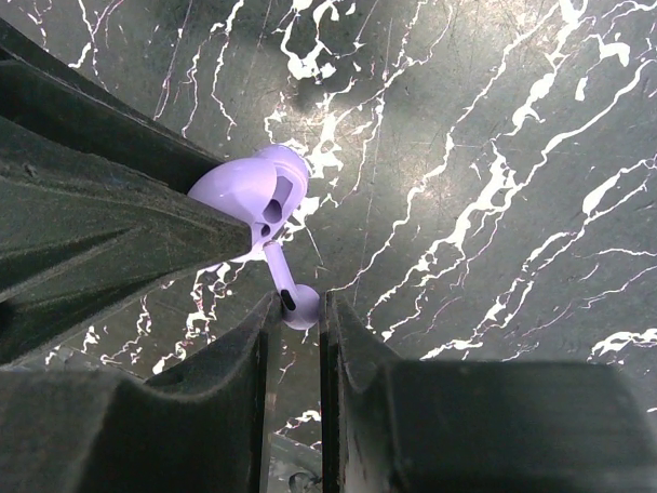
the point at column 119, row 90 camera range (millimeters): 241
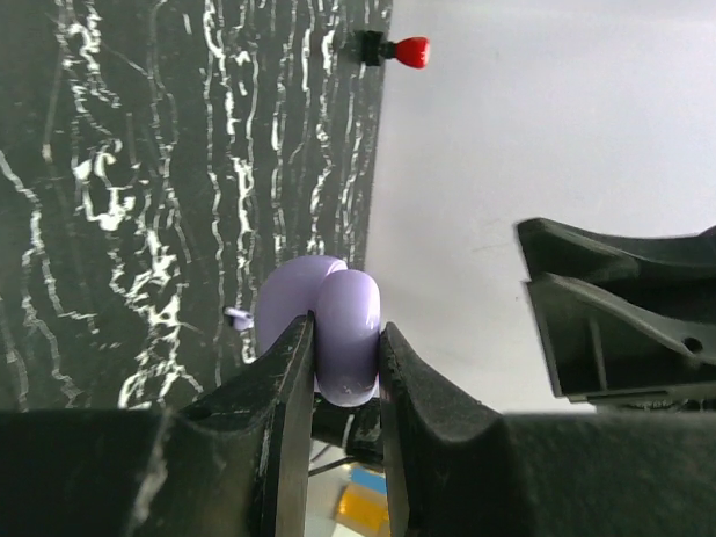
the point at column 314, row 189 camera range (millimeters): 492
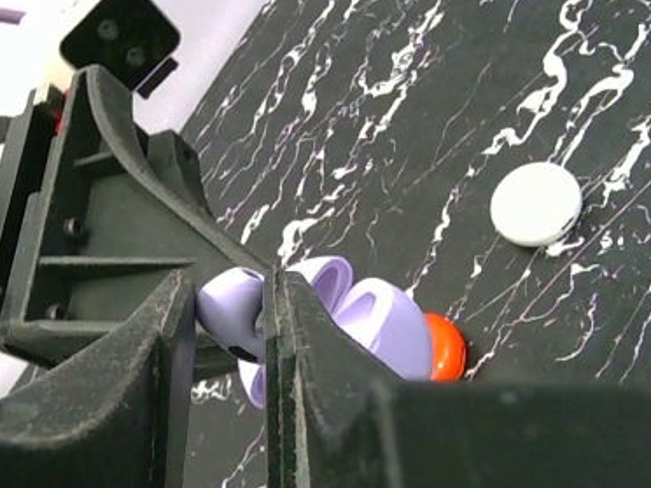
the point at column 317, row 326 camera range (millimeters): 107
